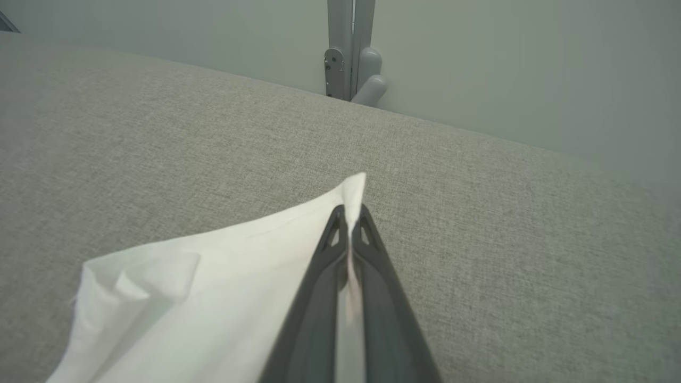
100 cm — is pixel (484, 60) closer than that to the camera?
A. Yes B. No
A
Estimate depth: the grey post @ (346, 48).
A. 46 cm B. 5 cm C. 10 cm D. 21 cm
A
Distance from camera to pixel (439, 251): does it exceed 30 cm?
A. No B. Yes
A
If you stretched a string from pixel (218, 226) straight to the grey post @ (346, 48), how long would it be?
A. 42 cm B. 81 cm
A
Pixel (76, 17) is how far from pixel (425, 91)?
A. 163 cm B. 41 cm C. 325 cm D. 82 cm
D
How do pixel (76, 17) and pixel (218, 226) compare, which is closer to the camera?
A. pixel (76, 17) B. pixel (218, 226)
B
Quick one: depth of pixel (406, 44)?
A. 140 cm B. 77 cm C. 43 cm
C
